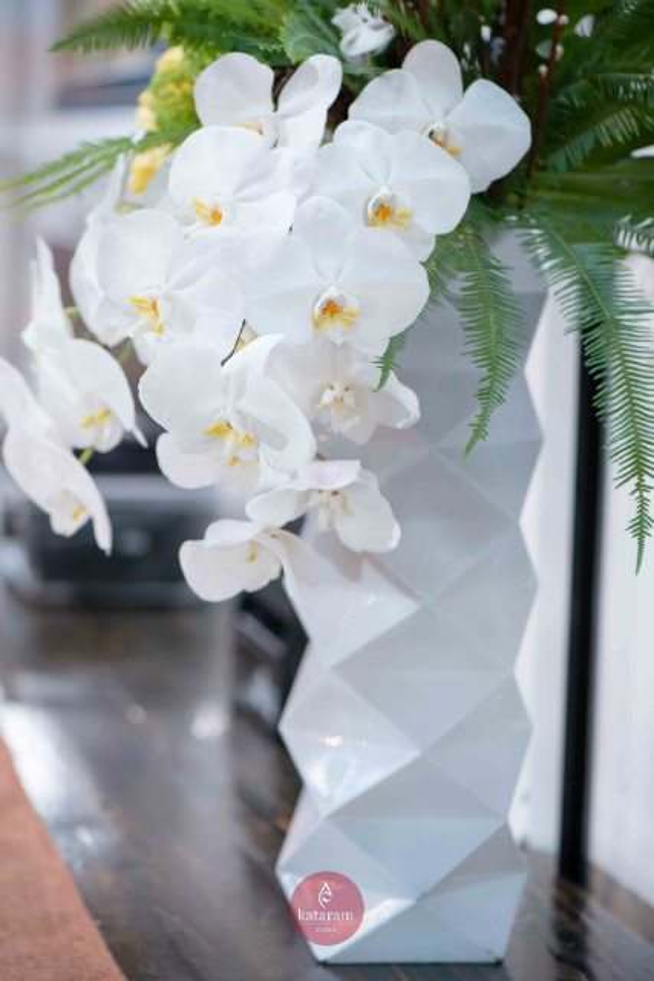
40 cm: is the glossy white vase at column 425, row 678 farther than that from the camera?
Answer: Yes.
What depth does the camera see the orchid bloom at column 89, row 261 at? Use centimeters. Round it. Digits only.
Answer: 79
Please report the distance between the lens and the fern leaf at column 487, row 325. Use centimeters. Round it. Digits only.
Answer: 70
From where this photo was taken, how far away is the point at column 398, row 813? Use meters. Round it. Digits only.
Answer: 0.81
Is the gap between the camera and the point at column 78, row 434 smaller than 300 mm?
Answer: No.
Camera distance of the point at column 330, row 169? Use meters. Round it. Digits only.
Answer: 0.68
